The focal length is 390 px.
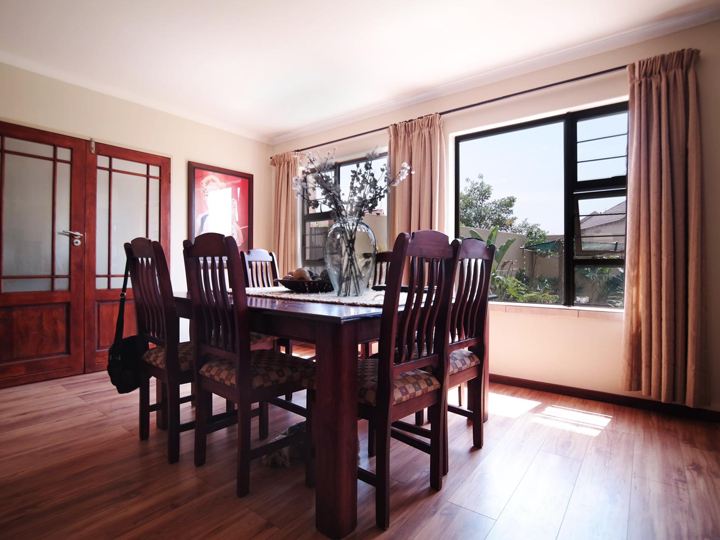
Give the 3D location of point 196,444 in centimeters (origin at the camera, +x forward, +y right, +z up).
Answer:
(178, -76, -80)

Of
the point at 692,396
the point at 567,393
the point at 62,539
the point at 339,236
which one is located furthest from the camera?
the point at 567,393

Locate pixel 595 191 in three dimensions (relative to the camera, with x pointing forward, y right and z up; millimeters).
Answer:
(3047, 1787, 595)

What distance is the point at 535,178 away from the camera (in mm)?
3372

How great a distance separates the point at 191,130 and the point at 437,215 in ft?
9.13

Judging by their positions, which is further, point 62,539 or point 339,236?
point 339,236

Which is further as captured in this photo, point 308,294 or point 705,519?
point 308,294

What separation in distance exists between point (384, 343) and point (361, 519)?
0.67 metres

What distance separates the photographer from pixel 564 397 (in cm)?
296

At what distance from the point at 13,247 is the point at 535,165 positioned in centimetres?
431

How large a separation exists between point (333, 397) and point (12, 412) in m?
2.44

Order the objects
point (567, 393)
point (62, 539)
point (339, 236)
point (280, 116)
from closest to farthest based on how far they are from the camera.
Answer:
point (62, 539)
point (339, 236)
point (567, 393)
point (280, 116)

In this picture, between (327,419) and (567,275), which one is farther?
(567,275)

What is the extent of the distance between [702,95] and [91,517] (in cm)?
391

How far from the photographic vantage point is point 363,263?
6.72 feet

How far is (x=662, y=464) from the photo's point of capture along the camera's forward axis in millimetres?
1935

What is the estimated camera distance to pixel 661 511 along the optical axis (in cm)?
155

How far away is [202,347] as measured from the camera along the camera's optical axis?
1782 mm

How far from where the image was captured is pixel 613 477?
1806mm

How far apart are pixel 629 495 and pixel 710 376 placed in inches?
55.7

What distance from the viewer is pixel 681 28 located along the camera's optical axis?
8.58ft

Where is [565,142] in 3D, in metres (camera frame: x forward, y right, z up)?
(3.18, 1.63, 1.02)

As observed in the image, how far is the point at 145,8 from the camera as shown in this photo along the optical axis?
2.40 metres
